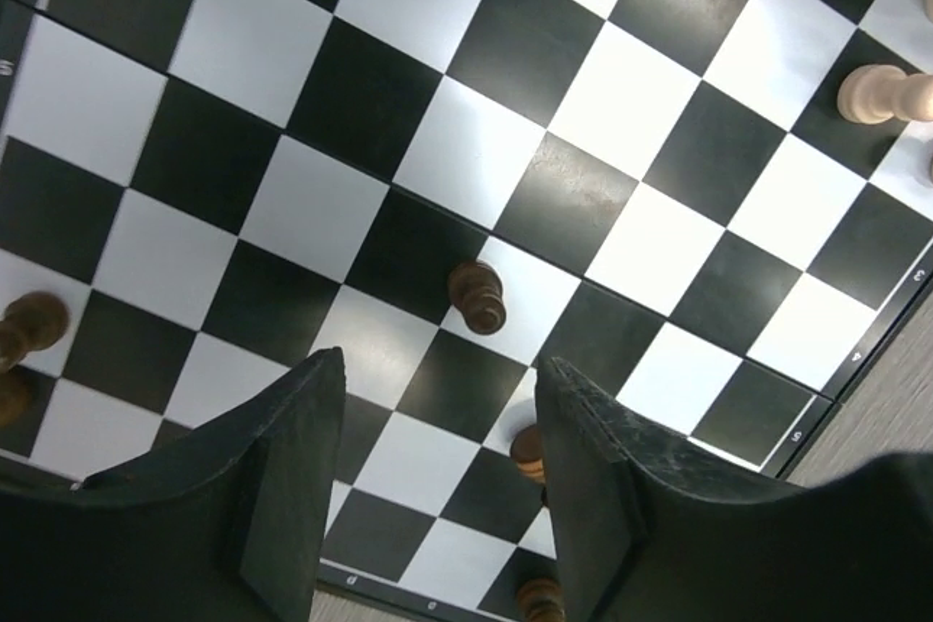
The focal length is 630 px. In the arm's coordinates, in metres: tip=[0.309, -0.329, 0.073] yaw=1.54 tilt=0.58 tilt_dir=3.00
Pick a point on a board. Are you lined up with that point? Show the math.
Board: pixel (275, 123)
Spot straight below the gripper: (427, 310)
Error right in the picture: about -0.041 m
Error up in the picture: about 0.054 m
Picture right, in the arm's axes = (cos(yaw), sin(yaw)) = (cos(1.54), sin(1.54)) = (0.031, 1.000)
Picture up, in the arm's axes = (-sin(yaw), cos(yaw)) = (-1.000, 0.031)
Move = error right * picture right + error up * picture up = -0.041 * (0.031, 1.000) + 0.054 * (-1.000, 0.031) = (-0.055, -0.039) m
Goal = tip + move = (0.309, -0.329) + (-0.055, -0.039) = (0.254, -0.368) m
Distance to move = sqrt((-0.055)^2 + (-0.039)^2) = 0.067 m
Lined up (within 0.02 m)? 0.067 >= 0.02, so no
